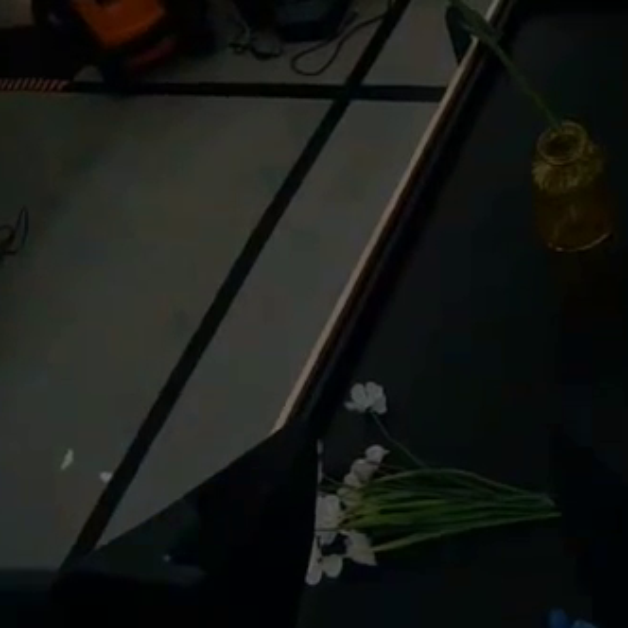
is the gripper right of the amber vase -> no
How far to go forward till I'm level with the amber vase? Tell me briefly. -> Around 0.370 m to go.
